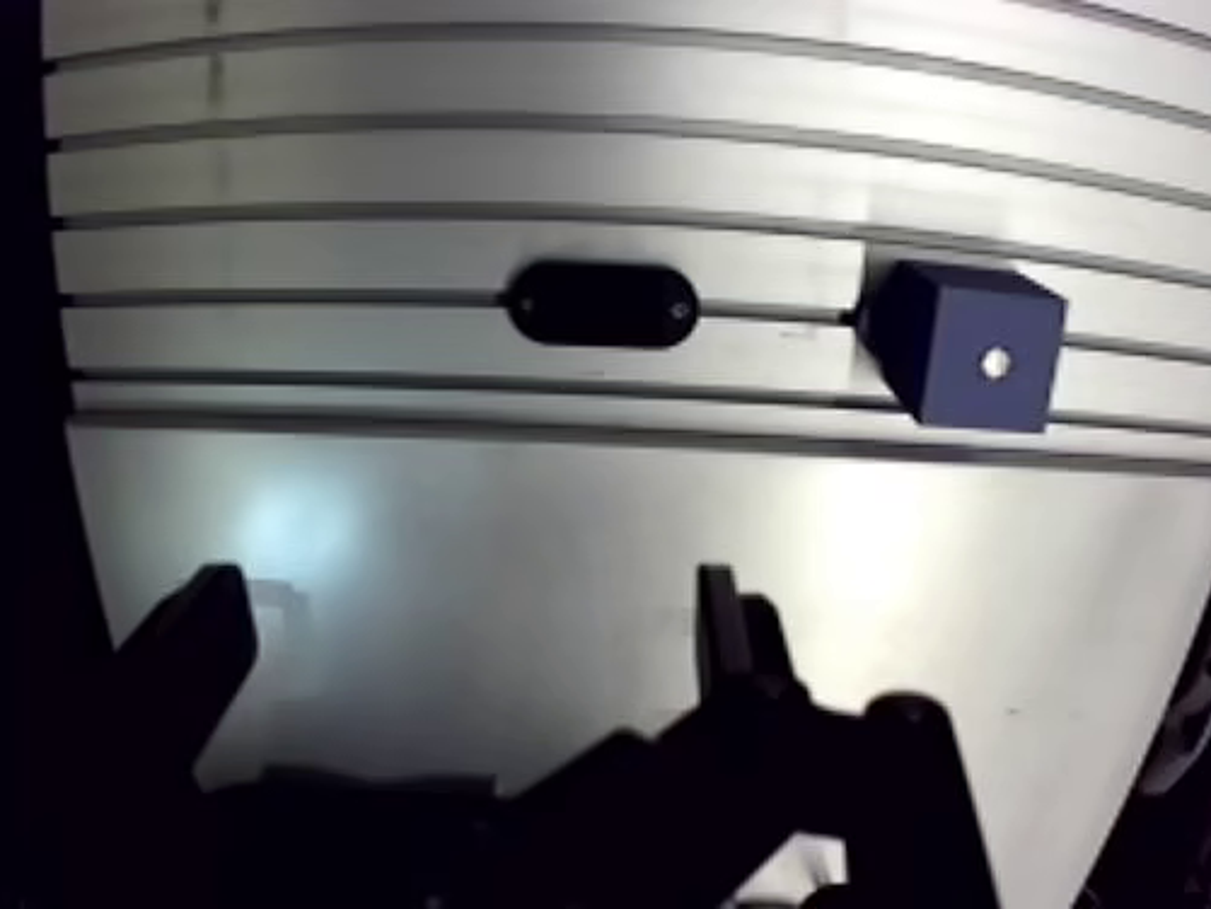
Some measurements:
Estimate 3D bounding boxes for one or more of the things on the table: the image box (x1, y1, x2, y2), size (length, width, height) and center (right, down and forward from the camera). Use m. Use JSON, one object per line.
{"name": "dark blue cube", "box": [858, 261, 1066, 433], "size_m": [0.093, 0.080, 0.067], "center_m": [0.190, -0.065, 0.475]}

